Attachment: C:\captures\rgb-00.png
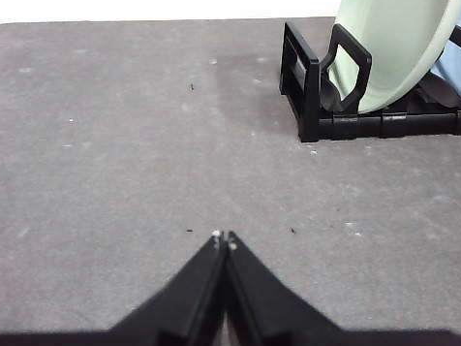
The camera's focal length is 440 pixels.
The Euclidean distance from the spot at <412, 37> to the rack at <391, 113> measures 7.1 centimeters.
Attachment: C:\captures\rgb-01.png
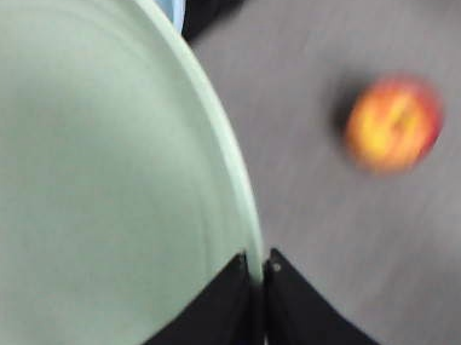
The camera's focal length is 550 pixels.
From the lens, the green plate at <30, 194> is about 18.2 centimeters away.
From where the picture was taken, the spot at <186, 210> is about 15.0 centimeters away.
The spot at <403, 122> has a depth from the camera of 41.9 centimeters.
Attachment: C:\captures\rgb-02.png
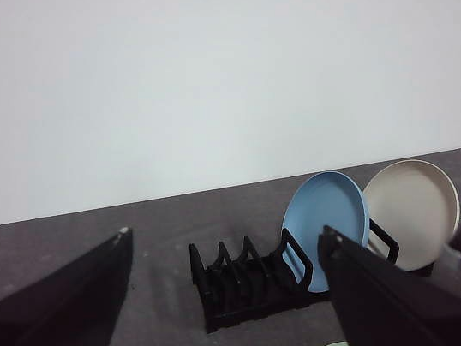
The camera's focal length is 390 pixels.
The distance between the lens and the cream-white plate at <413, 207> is 70.0 centimeters.
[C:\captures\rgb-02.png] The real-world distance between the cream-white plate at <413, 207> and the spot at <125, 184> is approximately 60.6 centimeters.
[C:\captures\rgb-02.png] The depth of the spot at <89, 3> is 73.7 centimeters.
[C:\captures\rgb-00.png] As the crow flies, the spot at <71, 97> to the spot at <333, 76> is 29.0 centimeters.
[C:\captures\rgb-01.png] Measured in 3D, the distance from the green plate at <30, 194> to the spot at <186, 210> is 6.1 centimeters.
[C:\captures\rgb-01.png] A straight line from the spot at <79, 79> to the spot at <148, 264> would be 5.7 centimeters long.
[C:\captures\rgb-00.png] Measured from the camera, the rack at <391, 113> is 41.3 centimeters away.
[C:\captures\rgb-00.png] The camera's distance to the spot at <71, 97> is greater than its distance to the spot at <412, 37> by 7.9 centimeters.
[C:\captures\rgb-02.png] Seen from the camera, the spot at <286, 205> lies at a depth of 89.8 centimeters.
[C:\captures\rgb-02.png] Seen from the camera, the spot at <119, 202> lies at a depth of 91.9 centimeters.
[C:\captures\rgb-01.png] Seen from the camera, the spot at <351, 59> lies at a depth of 50.3 centimeters.
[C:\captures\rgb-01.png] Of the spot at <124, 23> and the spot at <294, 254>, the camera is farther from the spot at <294, 254>.
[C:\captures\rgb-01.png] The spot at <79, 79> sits 16.0 centimeters from the camera.
